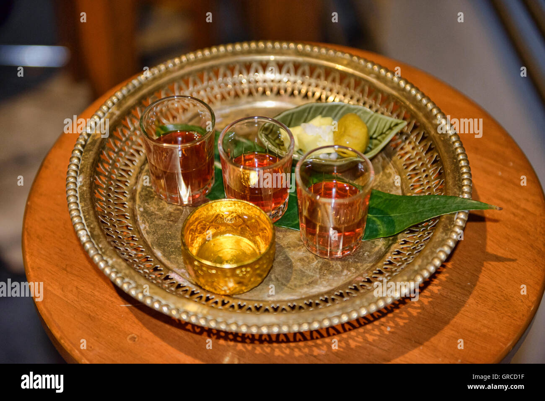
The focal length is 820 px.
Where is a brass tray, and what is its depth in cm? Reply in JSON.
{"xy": [294, 270], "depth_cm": 50.7}
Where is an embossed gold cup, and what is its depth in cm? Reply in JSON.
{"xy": [228, 246], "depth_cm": 51.0}
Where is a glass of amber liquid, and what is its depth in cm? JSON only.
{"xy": [333, 199], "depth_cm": 47.9}
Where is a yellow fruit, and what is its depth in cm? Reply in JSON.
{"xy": [351, 132], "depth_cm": 55.8}
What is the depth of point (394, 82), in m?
0.594
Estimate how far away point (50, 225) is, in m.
0.541
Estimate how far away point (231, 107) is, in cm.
61.5
